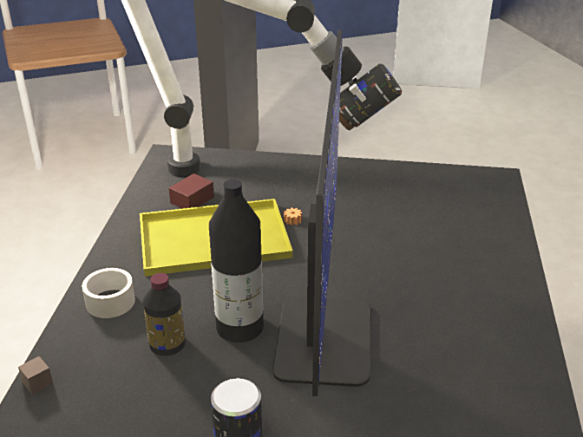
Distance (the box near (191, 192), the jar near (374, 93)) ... 0.47 m
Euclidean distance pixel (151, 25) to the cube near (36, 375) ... 0.80 m
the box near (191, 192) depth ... 1.73 m
